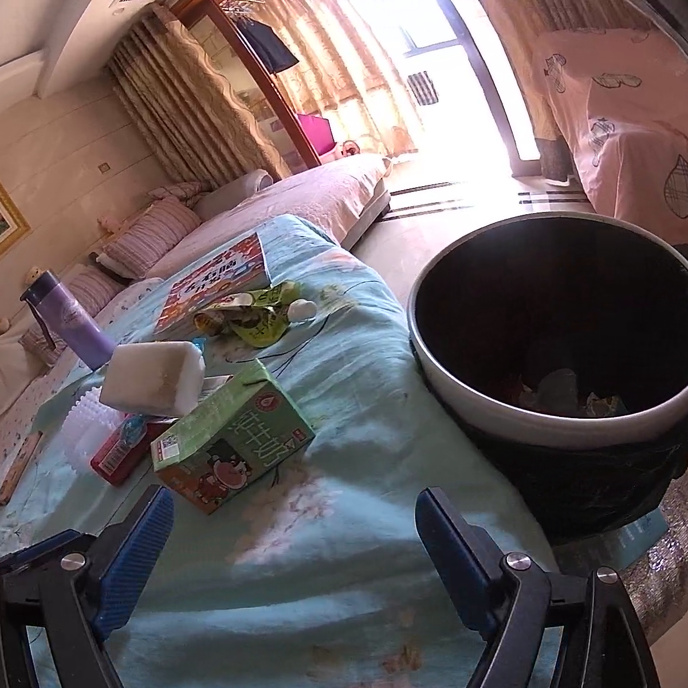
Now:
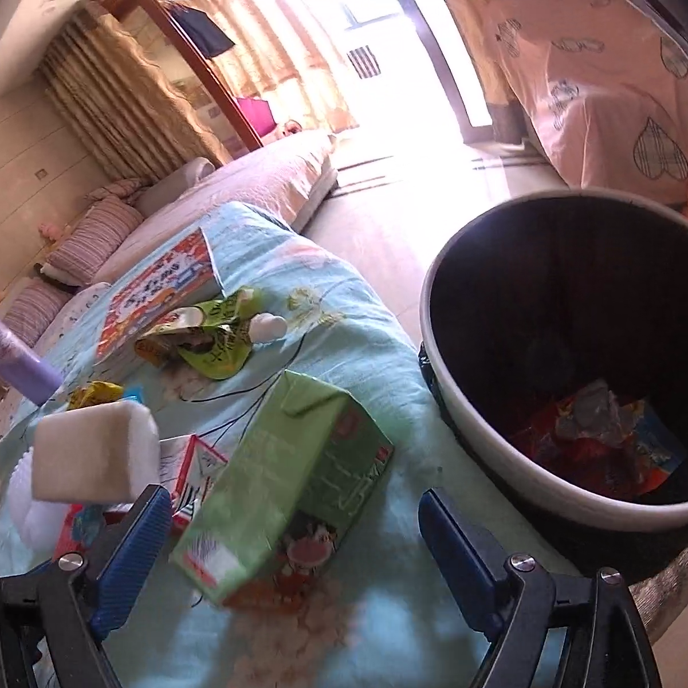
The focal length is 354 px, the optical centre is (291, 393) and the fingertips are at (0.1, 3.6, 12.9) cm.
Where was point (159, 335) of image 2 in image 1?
[216, 311]
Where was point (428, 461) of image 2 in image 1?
[398, 390]
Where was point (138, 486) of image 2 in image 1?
[180, 405]
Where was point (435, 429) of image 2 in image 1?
[406, 373]
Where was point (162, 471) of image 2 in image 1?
[202, 397]
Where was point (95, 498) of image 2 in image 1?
[148, 404]
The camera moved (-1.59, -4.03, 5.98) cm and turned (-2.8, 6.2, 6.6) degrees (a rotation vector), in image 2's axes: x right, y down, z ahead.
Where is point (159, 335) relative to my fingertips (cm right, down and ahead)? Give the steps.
Same point in image 1: (216, 311)
Lens distortion: small
Corrected for the turn = (216, 311) rotated by (2.8, -6.2, -6.6) degrees = (163, 302)
Parallax in y = 302 - 335 = -33 px
Pixels from centre = 302 - 393 = -91 px
Depth = (focal length * move down - pixels from centre * move ahead) / parallax = (354 * (-4.03) - (-91) * 5.98) / (-33) = (-1426.62 - (-544.18)) / (-33) = -882.44 / (-33) = 26.7 cm
Right of the camera: about -10.6 cm
Down from the camera: about -4.6 cm
Offset = (right, down, depth) - fingertips = (-10.6, -4.6, 26.7) - (0.1, 3.6, 12.9) = (-10.7, -8.2, 13.8) cm
Would closing now pinch that exact spot? no
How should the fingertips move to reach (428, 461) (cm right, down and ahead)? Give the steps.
Same point in image 1: (398, 390)
Lens distortion: small
Corrected for the turn = (398, 390) rotated by (2.8, -6.2, -6.6) degrees = (356, 363)
Parallax in y = 363 - 461 = -98 px
Pixels from centre = 363 - 393 = -30 px
Depth = (focal length * move down - pixels from centre * move ahead) / parallax = (354 * (-4.03) - (-30) * 5.98) / (-98) = (-1426.62 - (-179.4)) / (-98) = -1247.22 / (-98) = 12.7 cm
Right of the camera: about 5.3 cm
Down from the camera: about 2.6 cm
Offset = (right, down, depth) - fingertips = (5.3, 2.6, 12.7) - (0.1, 3.6, 12.9) = (5.2, -1.0, -0.2) cm
Would closing now pinch that exact spot? no
